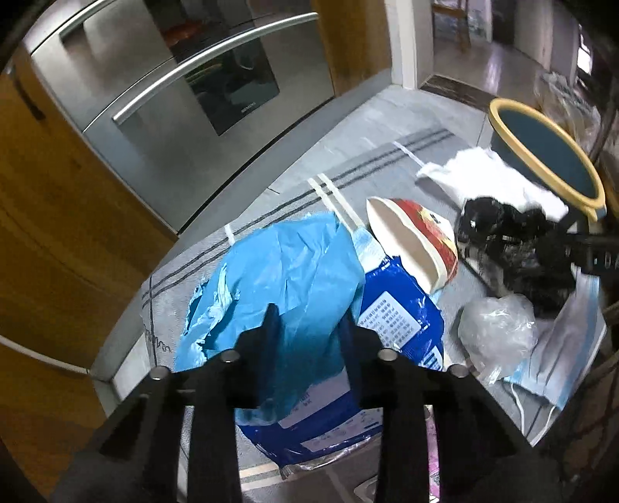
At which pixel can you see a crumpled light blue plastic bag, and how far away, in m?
(286,263), 0.172 m

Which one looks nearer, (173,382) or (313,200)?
(173,382)

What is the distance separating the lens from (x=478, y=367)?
0.150 metres

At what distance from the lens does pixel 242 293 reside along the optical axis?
172mm

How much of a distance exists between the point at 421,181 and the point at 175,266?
0.322 m

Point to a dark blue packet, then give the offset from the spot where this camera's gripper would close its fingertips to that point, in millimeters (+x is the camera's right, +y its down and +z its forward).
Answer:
(391, 306), offset (57, 0, 17)

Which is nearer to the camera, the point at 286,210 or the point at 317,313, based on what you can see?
the point at 317,313

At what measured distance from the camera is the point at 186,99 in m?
0.329

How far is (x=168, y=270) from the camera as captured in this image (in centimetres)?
27.3

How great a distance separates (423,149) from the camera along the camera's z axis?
0.270 m

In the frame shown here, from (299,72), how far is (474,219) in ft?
1.782

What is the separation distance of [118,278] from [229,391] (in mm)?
499

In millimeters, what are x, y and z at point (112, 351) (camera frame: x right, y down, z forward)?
(-511, 257, 431)

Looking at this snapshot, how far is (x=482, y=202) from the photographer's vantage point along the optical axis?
0.612 feet

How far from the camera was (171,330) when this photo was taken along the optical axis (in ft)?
0.743

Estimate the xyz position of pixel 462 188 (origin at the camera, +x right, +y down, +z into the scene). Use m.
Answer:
(0.174, -0.073, 0.217)

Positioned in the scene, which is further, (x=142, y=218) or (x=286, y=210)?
(x=142, y=218)

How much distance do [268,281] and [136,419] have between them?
133 mm

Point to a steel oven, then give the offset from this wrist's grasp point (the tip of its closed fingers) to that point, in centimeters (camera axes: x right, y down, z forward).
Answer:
[174, 97], offset (-23.4, -31.3, 17.8)

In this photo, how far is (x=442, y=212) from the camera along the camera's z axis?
22.5 cm
